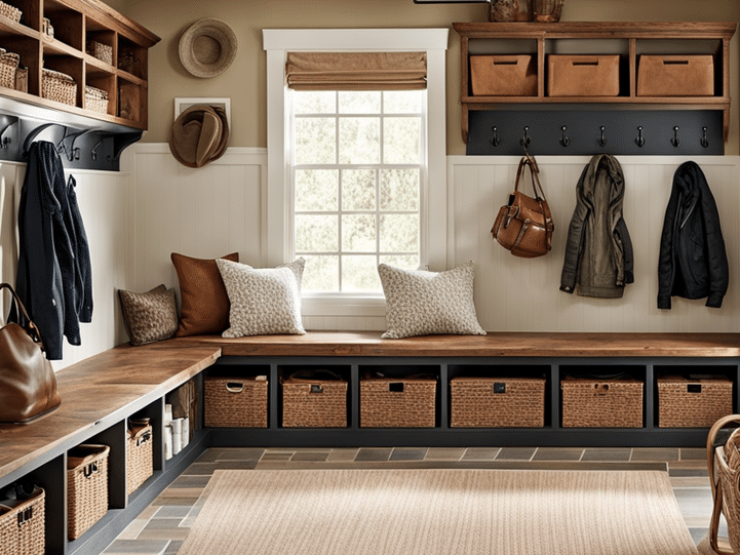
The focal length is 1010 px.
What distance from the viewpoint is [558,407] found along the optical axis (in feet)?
19.0

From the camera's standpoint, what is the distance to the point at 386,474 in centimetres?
513

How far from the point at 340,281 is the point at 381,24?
5.34 ft

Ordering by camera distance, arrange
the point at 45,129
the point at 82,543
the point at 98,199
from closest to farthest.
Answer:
the point at 82,543 → the point at 45,129 → the point at 98,199

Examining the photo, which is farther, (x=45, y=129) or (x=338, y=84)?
(x=338, y=84)

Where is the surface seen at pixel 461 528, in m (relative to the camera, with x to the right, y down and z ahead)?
(0.38, 1.04, 4.22)

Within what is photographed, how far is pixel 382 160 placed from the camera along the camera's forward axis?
6.39 m

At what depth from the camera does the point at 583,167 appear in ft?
20.6

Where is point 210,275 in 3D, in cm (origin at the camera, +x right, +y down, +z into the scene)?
(-97, -1, 614)

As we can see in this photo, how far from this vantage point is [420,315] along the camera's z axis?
19.6ft

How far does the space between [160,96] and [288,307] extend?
1591 mm

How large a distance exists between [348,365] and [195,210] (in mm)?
1428

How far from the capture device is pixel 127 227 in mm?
6274

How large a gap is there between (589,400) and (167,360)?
7.77ft

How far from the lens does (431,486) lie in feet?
16.0

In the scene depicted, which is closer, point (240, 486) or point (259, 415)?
point (240, 486)

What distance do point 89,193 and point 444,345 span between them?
2154mm

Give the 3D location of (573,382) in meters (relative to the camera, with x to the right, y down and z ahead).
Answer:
(1.15, 0.59, 5.78)

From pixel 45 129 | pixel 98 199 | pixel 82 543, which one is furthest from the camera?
pixel 98 199

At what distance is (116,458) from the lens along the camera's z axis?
4.16 m

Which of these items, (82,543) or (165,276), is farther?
(165,276)

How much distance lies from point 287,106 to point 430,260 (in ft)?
4.30

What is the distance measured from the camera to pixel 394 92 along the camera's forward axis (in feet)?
20.8
